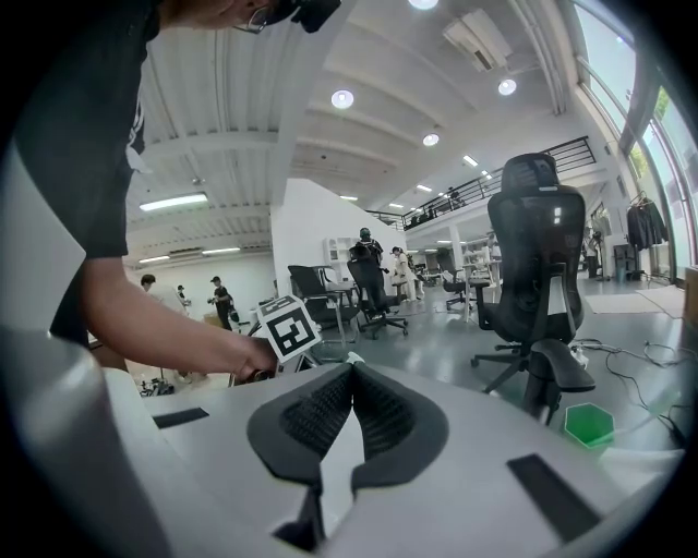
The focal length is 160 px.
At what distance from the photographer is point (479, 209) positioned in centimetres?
444.9

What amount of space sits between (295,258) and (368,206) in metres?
6.309

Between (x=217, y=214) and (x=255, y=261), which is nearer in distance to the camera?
(x=217, y=214)

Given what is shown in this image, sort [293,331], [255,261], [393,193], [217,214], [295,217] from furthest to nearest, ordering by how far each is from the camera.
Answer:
[393,193], [255,261], [295,217], [217,214], [293,331]

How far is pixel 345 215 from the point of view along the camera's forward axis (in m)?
4.385

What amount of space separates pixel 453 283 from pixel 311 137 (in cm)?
620.1

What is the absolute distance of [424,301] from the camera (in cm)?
407.9

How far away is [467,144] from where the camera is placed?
4189 millimetres

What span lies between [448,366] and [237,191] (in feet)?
12.932

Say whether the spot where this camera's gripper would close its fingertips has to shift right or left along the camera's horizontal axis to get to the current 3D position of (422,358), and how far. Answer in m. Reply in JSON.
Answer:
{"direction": "right", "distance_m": 0.662}

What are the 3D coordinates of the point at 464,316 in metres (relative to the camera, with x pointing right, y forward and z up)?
(1.739, 2.247, -0.542)

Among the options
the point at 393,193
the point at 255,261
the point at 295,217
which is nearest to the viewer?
the point at 295,217

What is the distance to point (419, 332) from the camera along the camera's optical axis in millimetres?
2032

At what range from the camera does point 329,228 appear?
4170mm

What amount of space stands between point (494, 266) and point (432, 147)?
6.594 metres

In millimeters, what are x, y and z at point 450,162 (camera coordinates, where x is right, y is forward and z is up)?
(3859, 5045, 4612)

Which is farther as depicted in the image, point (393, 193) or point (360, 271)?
point (393, 193)

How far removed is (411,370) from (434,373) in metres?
0.194

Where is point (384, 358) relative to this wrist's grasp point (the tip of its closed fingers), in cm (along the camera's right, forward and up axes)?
(33.3, 143.0, -70.4)

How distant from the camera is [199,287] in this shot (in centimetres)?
417.0

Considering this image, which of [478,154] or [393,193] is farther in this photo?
[393,193]

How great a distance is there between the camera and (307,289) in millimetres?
1712

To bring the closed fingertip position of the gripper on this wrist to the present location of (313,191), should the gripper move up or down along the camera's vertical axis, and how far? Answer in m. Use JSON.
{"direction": "up", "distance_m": 2.414}

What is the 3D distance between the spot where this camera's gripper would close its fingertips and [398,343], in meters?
1.913

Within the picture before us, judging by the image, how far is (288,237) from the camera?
3.259m

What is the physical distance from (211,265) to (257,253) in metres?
1.594

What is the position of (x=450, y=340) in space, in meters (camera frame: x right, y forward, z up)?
(1.085, 1.595, -0.645)
